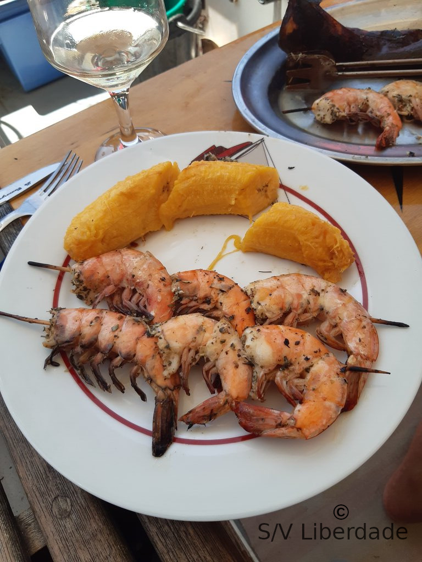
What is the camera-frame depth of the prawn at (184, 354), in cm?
22.9
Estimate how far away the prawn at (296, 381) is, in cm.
22.1
